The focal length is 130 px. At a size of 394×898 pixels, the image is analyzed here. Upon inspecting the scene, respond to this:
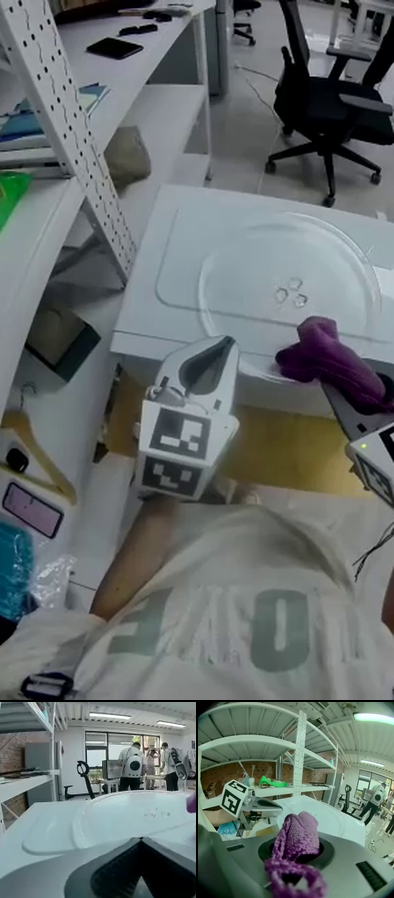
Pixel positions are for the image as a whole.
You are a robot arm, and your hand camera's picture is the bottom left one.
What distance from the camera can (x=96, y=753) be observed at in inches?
185.39

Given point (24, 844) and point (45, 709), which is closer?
point (24, 844)

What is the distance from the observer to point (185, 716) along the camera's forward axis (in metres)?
3.085

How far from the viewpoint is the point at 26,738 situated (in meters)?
2.186

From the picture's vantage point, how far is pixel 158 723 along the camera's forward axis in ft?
11.706

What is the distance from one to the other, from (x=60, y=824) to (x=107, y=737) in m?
4.899

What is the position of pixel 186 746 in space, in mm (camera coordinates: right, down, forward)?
(3027, -1834, 3638)

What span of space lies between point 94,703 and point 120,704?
717mm

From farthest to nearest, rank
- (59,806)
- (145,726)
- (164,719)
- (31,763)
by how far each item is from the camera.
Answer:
(145,726) → (164,719) → (31,763) → (59,806)

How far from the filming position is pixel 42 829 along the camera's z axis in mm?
199

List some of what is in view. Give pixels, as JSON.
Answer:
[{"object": "plate", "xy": [120, 809]}]

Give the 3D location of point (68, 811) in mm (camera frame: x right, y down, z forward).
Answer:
(-60, 23, 278)

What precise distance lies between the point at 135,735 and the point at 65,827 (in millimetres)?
4932

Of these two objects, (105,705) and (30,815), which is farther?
(105,705)

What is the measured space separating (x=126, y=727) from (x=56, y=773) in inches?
161.60

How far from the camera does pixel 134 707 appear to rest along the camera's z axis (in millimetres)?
3007

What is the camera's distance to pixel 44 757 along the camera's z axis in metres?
2.030

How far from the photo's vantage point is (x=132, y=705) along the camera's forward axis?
2.992m
